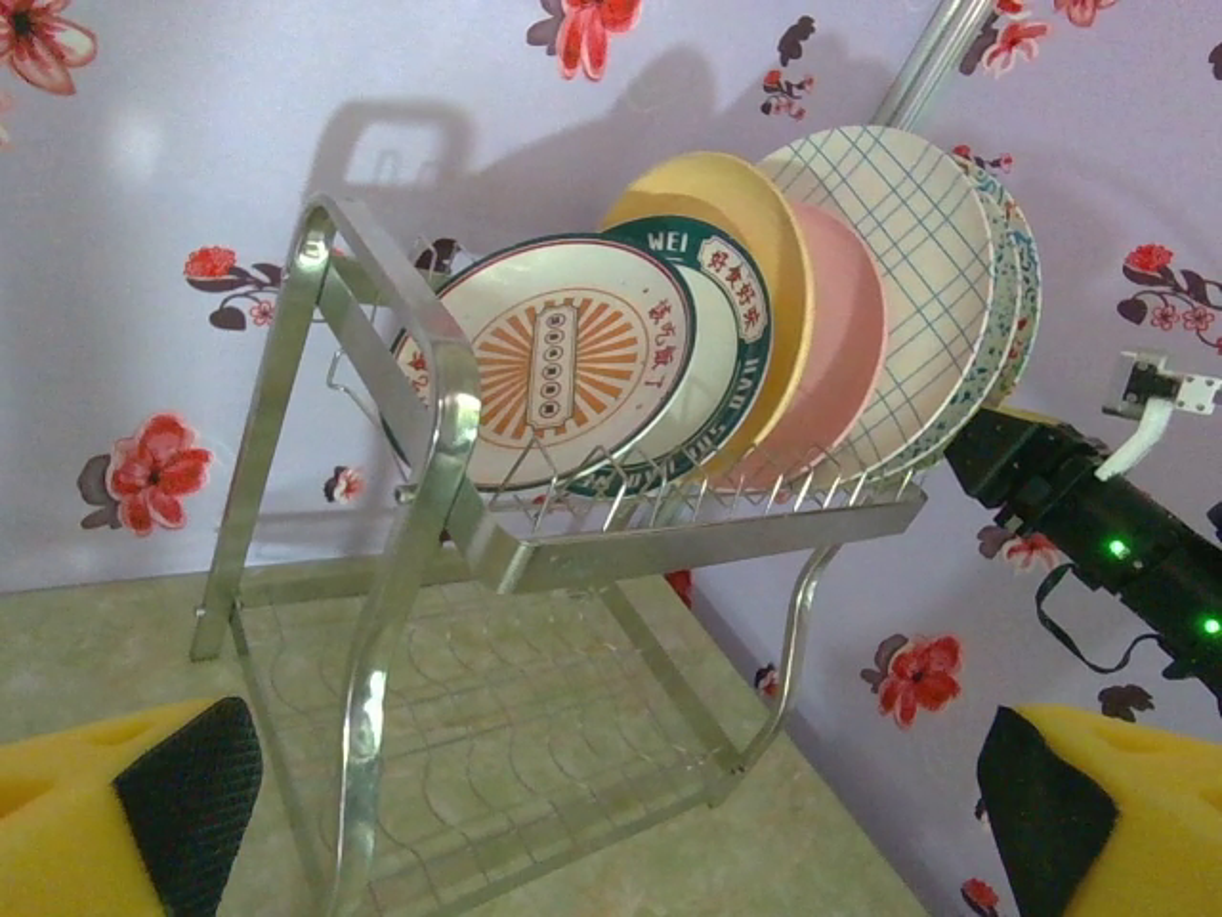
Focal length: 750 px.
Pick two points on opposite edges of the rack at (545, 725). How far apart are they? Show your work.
Actual span: about 48.0 cm
Edge pixels: (227, 501), (754, 761)
Span in the image = sqrt((754 - 227)^2 + (761 - 501)^2) = 588 px
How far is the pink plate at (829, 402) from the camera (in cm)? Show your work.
Actual span: about 15.5 cm
Edge pixels: (793, 472), (850, 228)
Span in the image = sqrt((850 - 793)^2 + (472 - 228)^2) = 251 px
Distance = focal length * actual span / span in the image = 750 * 15.5 / 251 = 46.3 cm
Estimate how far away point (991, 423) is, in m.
0.464
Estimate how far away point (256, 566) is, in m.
0.691
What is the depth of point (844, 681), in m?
0.828
